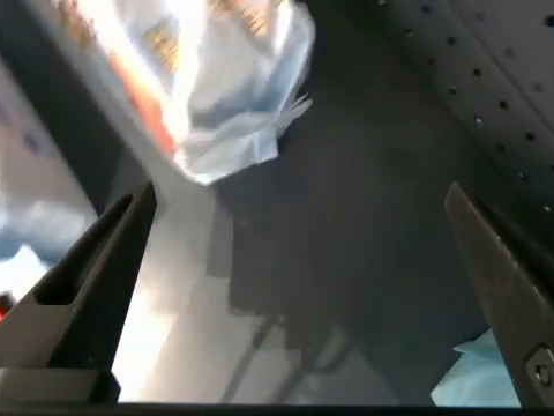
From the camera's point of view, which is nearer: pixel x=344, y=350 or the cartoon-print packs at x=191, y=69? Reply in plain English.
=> Pretty sure it's the cartoon-print packs at x=191, y=69.
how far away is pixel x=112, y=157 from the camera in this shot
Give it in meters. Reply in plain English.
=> Around 0.223 m.
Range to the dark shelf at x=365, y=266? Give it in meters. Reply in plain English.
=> Approximately 0.240 m.
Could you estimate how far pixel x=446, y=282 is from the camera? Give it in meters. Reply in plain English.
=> That's 0.244 m.
